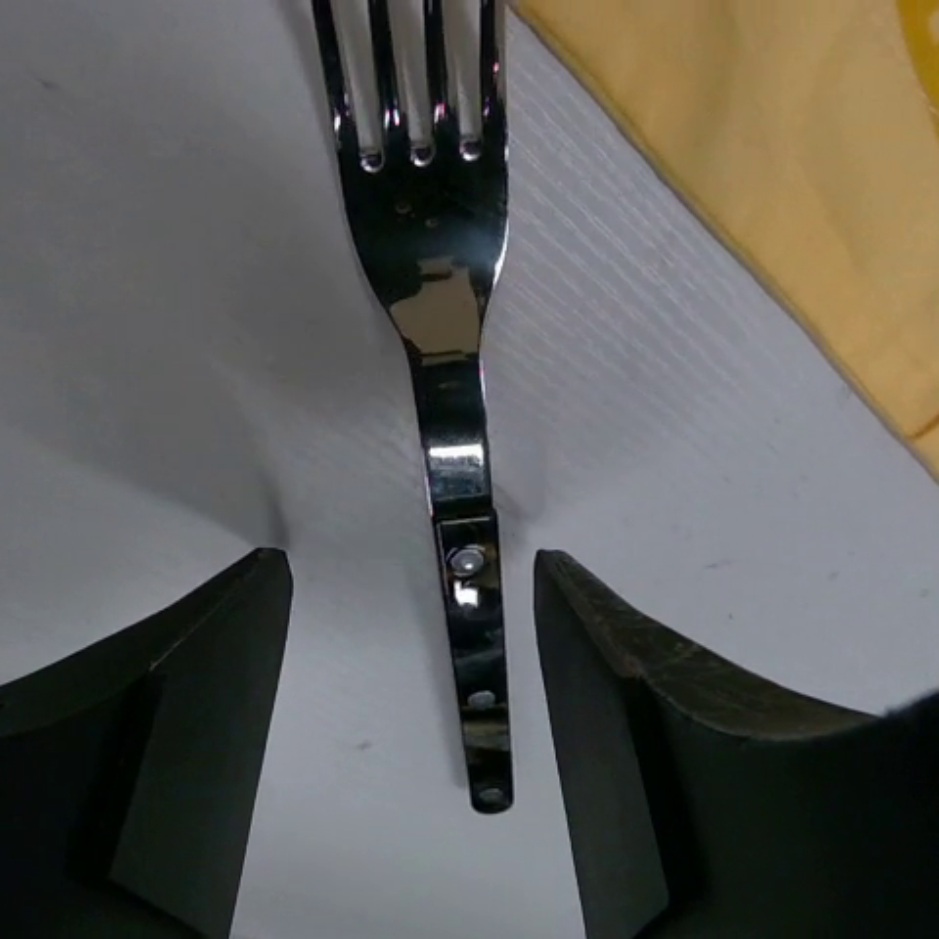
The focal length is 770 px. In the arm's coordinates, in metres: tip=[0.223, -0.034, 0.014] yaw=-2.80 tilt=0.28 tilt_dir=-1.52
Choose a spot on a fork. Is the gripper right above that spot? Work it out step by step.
Fork: at (423, 204)
Where the gripper would land: (404, 543)
Offset right in the picture ≈ 0.005 m
Offset up in the picture ≈ 0.068 m
Picture right, in the arm's axes = (cos(yaw), sin(yaw)) = (cos(-2.80), sin(-2.80)) = (-0.942, -0.335)
Picture up, in the arm's axes = (-sin(yaw), cos(yaw)) = (0.335, -0.942)
Move = offset right × picture right + offset up × picture up = 0.005 × (-0.942, -0.335) + 0.068 × (0.335, -0.942) = (0.018, -0.066) m
Goal = tip + move = (0.223, -0.034) + (0.018, -0.066) = (0.241, -0.100) m
Length of the move = √(0.018² + (-0.066)²) = 0.068 m
Lined up (within 0.02 m)? 0.068 ≥ 0.02, so no
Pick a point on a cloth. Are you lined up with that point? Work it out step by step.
Cloth: at (857, 141)
Where the gripper would land: (404, 543)
Offset right in the picture ≈ 0.068 m
Offset up in the picture ≈ 0.076 m
Picture right, in the arm's axes = (cos(yaw), sin(yaw)) = (cos(-2.80), sin(-2.80)) = (-0.942, -0.335)
Picture up, in the arm's axes = (-sin(yaw), cos(yaw)) = (0.335, -0.942)
Move = offset right × picture right + offset up × picture up = 0.068 × (-0.942, -0.335) + 0.076 × (0.335, -0.942) = (-0.039, -0.094) m
Goal = tip + move = (0.223, -0.034) + (-0.039, -0.094) = (0.184, -0.128) m
Length of the move = √((-0.039)² + (-0.094)²) = 0.102 m
Lined up (within 0.02 m)? 0.102 ≥ 0.02, so no
